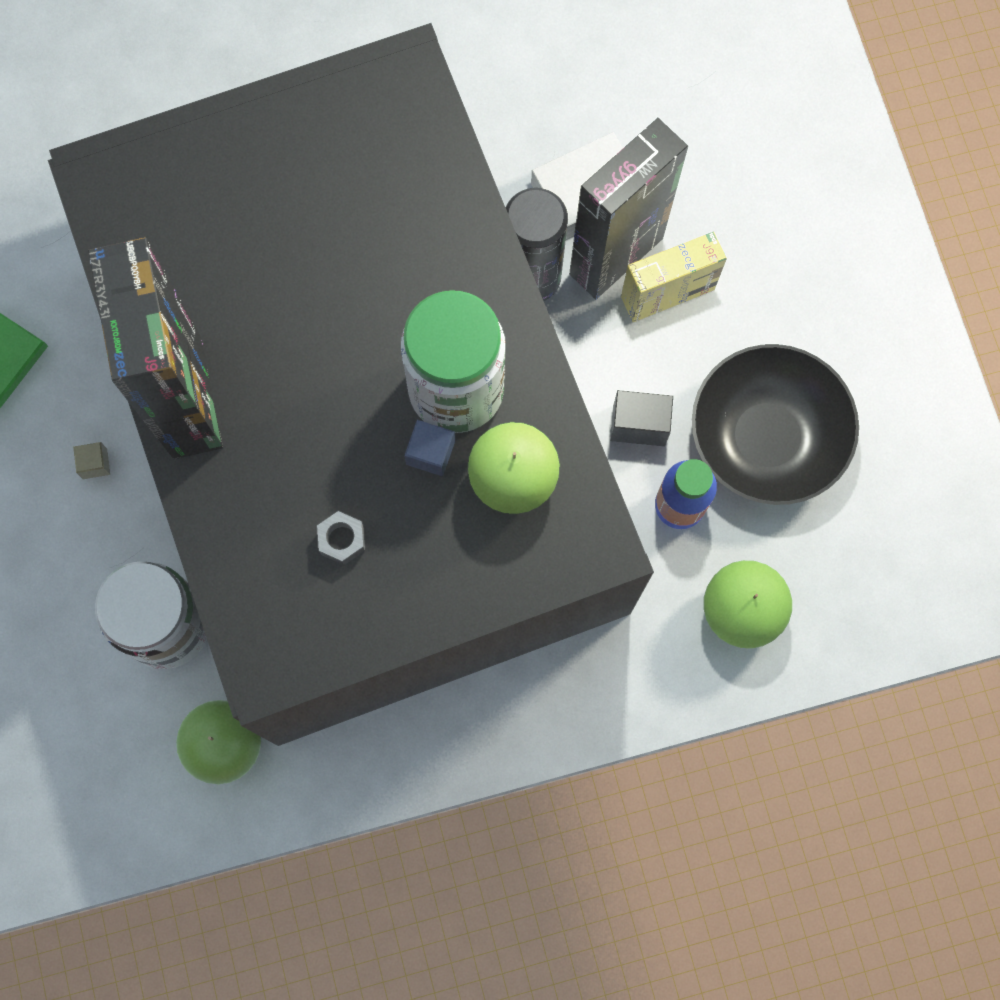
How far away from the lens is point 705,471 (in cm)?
122.8

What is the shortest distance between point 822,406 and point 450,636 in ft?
1.415

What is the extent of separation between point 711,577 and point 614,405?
0.559 ft

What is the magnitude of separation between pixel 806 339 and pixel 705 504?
0.689 feet

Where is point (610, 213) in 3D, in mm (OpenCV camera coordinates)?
(86, -224, 1184)

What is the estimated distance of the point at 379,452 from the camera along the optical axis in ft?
3.705

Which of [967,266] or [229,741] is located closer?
[229,741]

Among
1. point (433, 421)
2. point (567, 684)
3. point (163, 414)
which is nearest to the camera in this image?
point (163, 414)

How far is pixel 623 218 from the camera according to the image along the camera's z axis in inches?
47.98

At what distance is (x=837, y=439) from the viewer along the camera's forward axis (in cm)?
131.3

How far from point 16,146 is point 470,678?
2.116ft

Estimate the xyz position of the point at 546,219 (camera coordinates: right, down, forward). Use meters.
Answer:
(0.038, -0.229, 1.237)

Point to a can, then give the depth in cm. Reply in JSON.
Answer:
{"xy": [541, 234], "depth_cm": 123.4}

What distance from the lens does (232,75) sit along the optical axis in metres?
1.414

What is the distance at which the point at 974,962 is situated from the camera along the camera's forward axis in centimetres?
195.8

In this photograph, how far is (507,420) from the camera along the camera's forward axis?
1136 mm

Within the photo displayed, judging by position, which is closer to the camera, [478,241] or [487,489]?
[487,489]

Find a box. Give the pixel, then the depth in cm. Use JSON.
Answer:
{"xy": [154, 348], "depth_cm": 94.8}

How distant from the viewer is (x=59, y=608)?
1.296 metres
